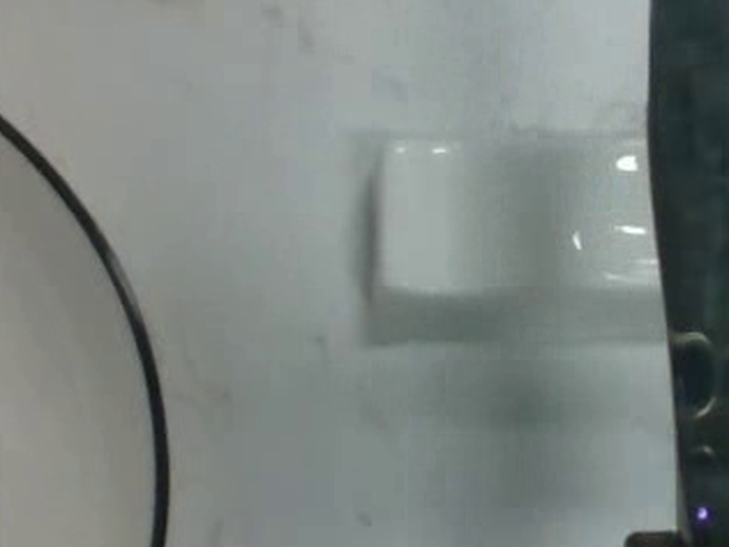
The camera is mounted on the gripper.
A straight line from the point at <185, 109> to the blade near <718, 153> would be 135 millimetres long.
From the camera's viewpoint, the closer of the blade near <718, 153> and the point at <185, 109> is the blade near <718, 153>.
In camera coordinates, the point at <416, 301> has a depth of 258 millimetres.
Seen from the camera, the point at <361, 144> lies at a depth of 279 millimetres.
